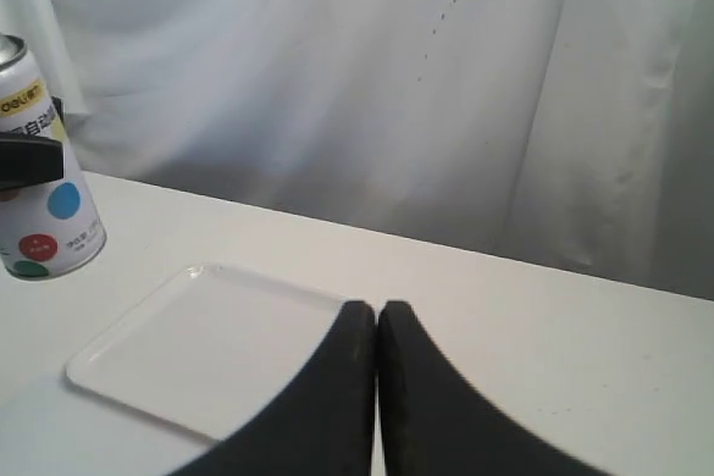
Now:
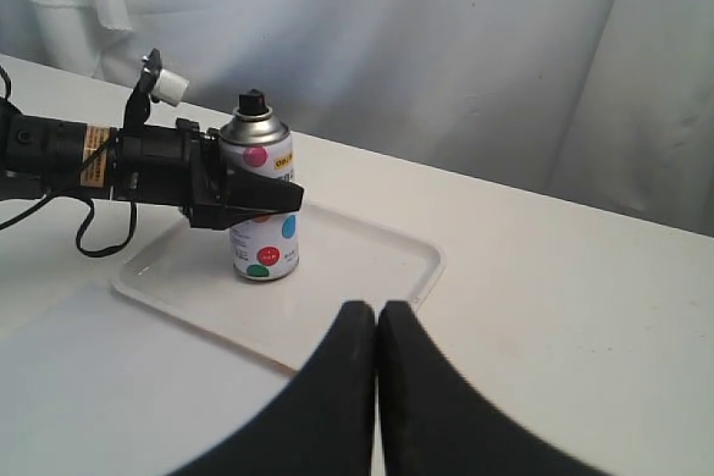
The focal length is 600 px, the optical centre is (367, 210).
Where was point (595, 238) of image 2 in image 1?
[546, 297]
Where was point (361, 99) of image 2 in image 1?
[317, 170]
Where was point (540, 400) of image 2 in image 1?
hidden
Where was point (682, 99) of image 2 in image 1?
[618, 159]
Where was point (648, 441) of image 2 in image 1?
out of view
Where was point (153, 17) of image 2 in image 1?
[109, 100]
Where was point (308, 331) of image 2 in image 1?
hidden
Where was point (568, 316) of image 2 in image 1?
[524, 377]
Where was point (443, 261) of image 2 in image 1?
hidden
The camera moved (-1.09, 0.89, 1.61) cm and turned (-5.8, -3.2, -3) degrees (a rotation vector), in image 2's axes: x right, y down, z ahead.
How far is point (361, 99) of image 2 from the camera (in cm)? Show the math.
Match in image 1: (317, 170)
Lens distortion: small
With the camera's turn undone = (317, 170) rotated by (5.8, 3.2, 3) degrees = (354, 107)
Disparity in y = 107 − 99 = 8 px, too small to triangulate
Depth by eye ≈ 92.0 cm
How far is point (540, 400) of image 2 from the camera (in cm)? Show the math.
Match in image 1: hidden, so can't triangulate
Depth by eye ≈ 45.0 cm
